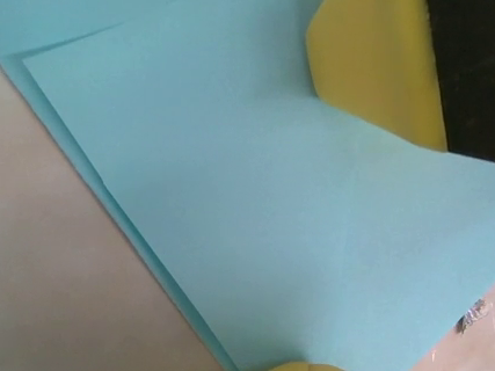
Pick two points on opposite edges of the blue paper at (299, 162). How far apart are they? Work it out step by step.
Real span ≈ 9.3 cm
Opposite edges: (174, 3), (437, 339)
Span in pixels = √((437 − 174)² + (339 − 3)²) = 427 px
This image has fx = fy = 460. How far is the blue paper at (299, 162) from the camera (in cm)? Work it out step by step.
Depth = focal length × real span ÷ span in pixels = 460 × 9.3 ÷ 427 = 10.0 cm
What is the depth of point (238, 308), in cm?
8.9
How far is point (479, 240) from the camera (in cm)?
11.7
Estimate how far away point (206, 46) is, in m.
0.087
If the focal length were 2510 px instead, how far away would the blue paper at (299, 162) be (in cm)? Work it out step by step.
Depth = focal length × real span ÷ span in pixels = 2510 × 9.3 ÷ 427 = 54.7 cm
